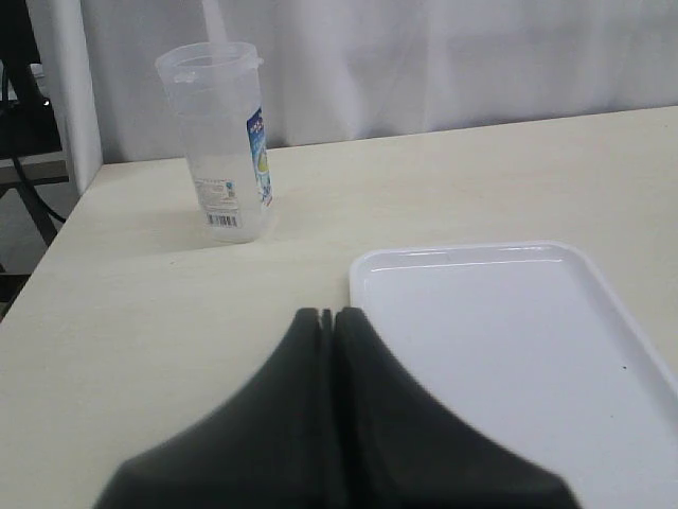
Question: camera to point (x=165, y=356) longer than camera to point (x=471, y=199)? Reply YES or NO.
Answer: NO

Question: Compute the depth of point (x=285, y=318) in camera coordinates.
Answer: roughly 40.6 centimetres

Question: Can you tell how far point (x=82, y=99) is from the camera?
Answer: roughly 60.2 centimetres

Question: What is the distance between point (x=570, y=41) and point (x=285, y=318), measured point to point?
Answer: roughly 50.8 centimetres

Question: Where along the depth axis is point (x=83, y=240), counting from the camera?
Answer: roughly 52.6 centimetres

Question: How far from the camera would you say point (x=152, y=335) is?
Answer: roughly 40.1 centimetres

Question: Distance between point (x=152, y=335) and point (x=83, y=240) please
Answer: roughly 18.3 centimetres

